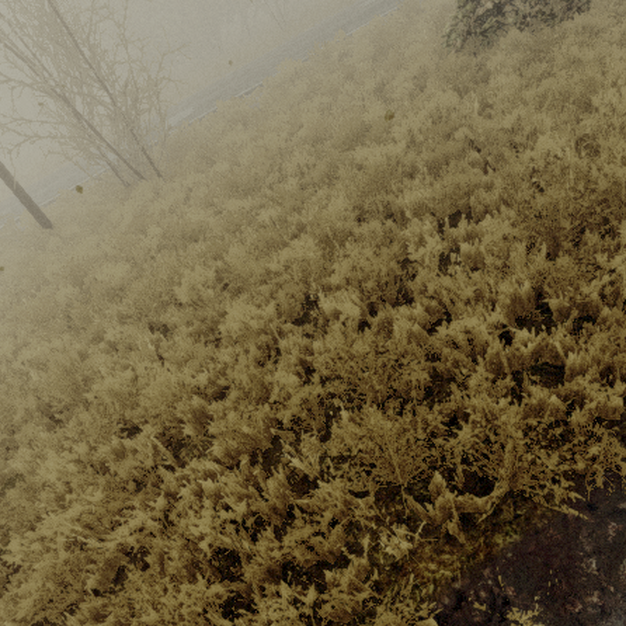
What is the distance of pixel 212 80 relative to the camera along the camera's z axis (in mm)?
26154

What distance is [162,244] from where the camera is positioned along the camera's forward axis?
915 cm

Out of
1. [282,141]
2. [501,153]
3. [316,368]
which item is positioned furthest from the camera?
[282,141]

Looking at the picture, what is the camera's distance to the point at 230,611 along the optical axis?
310 centimetres

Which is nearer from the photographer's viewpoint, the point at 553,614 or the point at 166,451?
the point at 553,614

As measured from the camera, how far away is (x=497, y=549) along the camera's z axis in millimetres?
2839

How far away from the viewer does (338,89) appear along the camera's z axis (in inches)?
471

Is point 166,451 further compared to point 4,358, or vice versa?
point 4,358

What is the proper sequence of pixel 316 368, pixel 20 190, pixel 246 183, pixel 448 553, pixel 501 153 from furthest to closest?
pixel 20 190, pixel 246 183, pixel 501 153, pixel 316 368, pixel 448 553

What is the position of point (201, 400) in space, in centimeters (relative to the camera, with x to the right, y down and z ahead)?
(-117, 92, 454)

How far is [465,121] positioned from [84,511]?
25.2 ft

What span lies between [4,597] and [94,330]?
4209 mm

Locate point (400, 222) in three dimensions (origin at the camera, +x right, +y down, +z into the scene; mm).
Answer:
(1178, -1203, 6360)

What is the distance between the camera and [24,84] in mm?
10502

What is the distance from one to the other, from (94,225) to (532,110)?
32.6ft

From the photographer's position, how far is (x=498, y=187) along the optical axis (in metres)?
5.31

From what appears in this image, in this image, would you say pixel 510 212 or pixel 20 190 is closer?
pixel 510 212

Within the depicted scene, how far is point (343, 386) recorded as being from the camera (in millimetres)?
3876

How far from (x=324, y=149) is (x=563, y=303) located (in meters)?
6.50

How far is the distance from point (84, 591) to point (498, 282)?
4594 millimetres

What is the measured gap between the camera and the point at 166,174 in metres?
12.5

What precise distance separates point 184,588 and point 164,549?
36 centimetres

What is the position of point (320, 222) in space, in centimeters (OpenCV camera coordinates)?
(8, -114, 595)
